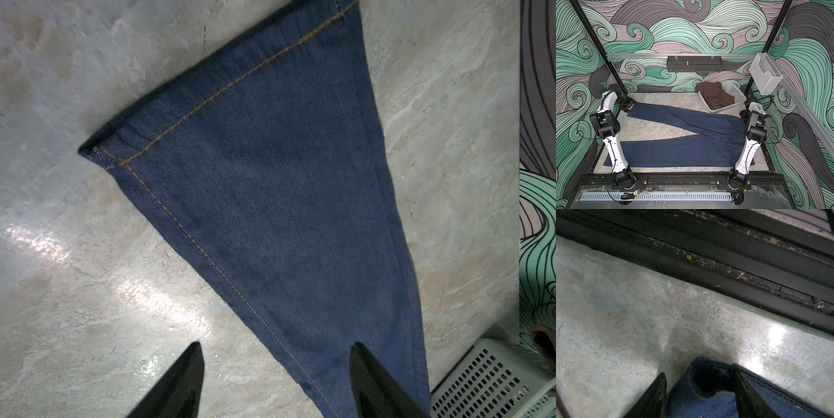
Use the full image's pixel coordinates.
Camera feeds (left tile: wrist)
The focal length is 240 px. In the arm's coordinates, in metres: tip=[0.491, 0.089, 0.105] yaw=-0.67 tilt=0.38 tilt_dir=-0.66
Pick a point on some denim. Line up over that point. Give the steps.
Denim: at (273, 183)
Spot straight below the gripper: (231, 236)
Error right in the picture ~ 0.032 m
Error up in the picture ~ 0.033 m
Picture right, in the arm's axes = (cos(yaw), sin(yaw)) = (cos(-0.67), sin(-0.67)) = (0.784, -0.621)
Picture up, in the arm's axes = (-sin(yaw), cos(yaw)) = (0.621, 0.784)
Move = error right * picture right + error up * picture up = 0.032 * (0.784, -0.621) + 0.033 * (0.621, 0.784) = (0.046, 0.006) m
New position = tip + move = (0.491, 0.089) + (0.046, 0.006) = (0.537, 0.095) m
Distance to move = sqrt(0.046**2 + 0.006**2) = 0.046 m
Lined up before moving (within 0.02 m)? 0.046 >= 0.02, so no
